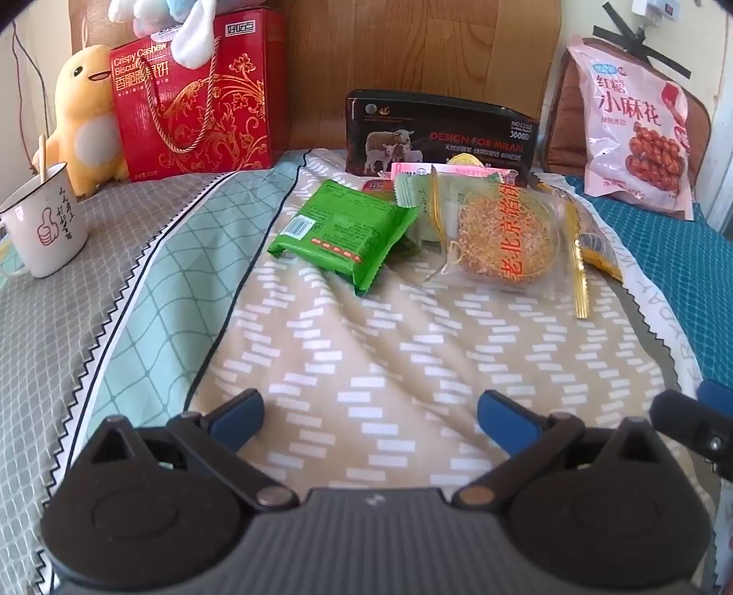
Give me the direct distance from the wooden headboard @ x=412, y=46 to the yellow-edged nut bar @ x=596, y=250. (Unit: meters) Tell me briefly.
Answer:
About 0.339 metres.
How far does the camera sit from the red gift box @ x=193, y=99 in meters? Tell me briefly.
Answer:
0.286 metres from the camera.
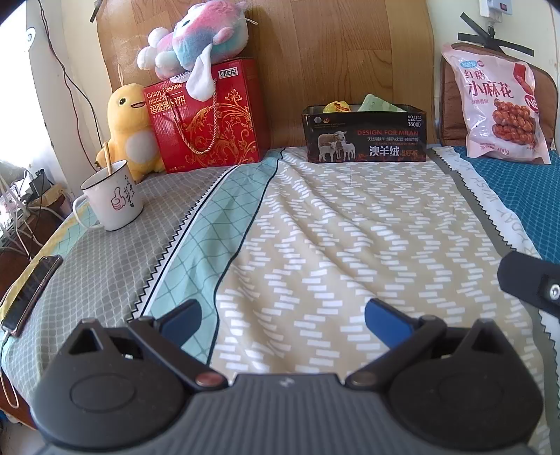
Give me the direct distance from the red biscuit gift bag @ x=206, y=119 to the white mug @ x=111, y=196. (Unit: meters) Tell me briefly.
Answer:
About 0.217 metres.
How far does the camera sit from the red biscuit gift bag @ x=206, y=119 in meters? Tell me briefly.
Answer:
0.420 metres from the camera.
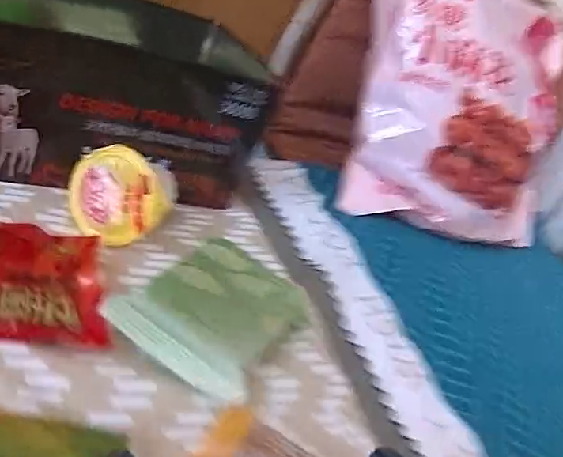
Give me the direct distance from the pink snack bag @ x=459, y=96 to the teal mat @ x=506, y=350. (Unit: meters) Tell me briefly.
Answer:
About 0.183 metres.
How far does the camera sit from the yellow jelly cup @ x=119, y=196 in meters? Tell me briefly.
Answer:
0.267 metres from the camera.
